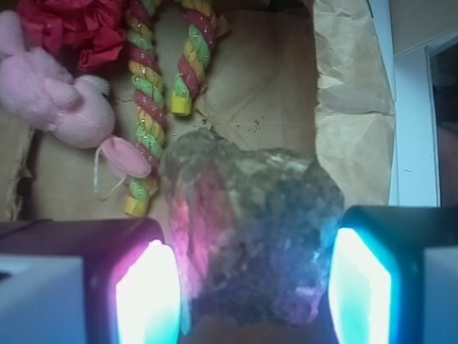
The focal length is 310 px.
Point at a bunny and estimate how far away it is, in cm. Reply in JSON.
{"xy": [34, 86], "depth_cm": 14.6}
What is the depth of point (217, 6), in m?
0.200
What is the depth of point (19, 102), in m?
0.147
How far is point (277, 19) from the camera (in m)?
0.207
